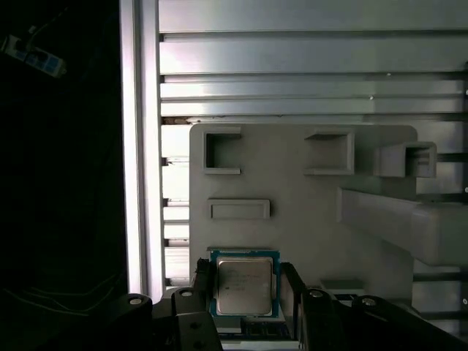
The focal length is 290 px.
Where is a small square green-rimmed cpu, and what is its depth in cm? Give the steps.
Location: (246, 292)
Edges: (244, 249), (244, 316)
Apparent size = 316 - 249 = 67 px
Physical size ≈ 3.5 cm
Depth = focal length × physical size / apparent size = 290 × 3.5 / 67 = 15.1 cm
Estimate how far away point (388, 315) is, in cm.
9.6
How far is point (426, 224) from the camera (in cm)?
14.1
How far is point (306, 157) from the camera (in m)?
0.274
